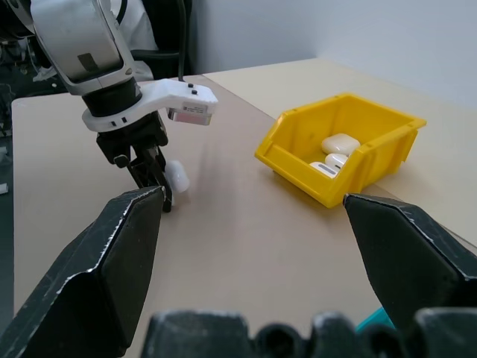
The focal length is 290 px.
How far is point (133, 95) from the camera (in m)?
0.252
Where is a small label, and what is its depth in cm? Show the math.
Pixel: (189, 107)
Edges: (182, 106), (207, 110)
Span in pixels = sqrt((207 - 182)^2 + (110 - 106)^2) = 25 px
Actual span: about 2.3 cm
Depth = focal length * actual span / span in pixels = 290 * 2.3 / 25 = 26.7 cm
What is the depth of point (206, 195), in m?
0.335
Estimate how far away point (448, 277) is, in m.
0.058
